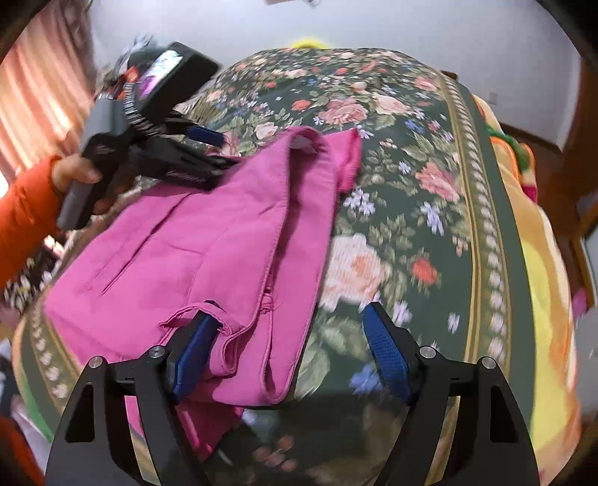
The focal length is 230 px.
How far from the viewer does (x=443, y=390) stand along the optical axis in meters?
0.051

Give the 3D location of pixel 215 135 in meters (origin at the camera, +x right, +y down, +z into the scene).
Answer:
(-0.095, -0.140, 0.251)

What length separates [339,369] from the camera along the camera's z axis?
0.340 ft

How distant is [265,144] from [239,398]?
274 mm

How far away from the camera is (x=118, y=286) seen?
130 mm

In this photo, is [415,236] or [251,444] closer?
[251,444]

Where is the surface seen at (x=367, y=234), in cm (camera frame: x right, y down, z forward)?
(5.1, -0.9, 15.2)

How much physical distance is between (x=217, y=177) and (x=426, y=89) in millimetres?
382

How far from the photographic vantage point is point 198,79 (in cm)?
12.1

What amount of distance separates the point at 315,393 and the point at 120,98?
9.99 inches

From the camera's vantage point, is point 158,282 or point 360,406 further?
point 158,282

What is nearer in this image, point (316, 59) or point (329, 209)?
point (329, 209)

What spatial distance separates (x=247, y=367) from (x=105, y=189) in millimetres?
199

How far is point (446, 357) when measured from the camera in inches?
4.05

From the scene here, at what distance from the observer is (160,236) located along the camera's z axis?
0.513 feet

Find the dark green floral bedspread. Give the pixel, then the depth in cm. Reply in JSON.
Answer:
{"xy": [411, 187], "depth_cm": 18.3}

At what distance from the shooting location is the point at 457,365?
0.062 metres

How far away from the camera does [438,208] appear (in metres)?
0.164

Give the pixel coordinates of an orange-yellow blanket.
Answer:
[542, 284]
